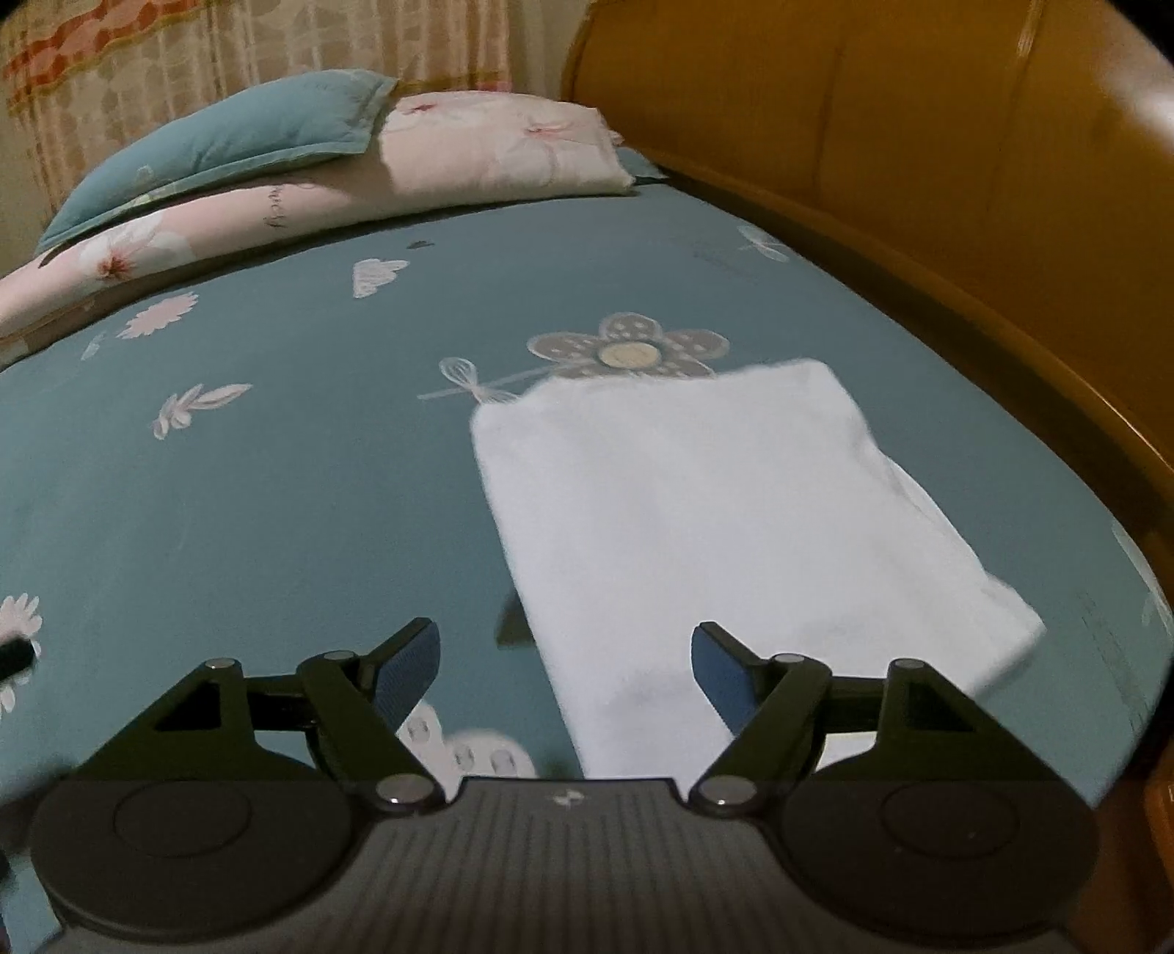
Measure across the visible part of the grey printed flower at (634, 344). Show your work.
Actual size ≈ 17.1 cm
Endpoints: (528, 346), (728, 344)
Size in the image = √((728 − 528)² + (346 − 344)²) = 200 px
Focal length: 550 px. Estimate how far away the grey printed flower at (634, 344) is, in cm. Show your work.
Depth = focal length × actual size / size in the image = 550 × 17.1 / 200 = 47.0 cm
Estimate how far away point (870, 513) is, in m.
0.26
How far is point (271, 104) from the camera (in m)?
0.60
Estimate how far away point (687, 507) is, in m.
0.28
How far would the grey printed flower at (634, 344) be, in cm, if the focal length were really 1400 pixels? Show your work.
Depth = focal length × actual size / size in the image = 1400 × 17.1 / 200 = 119.7 cm
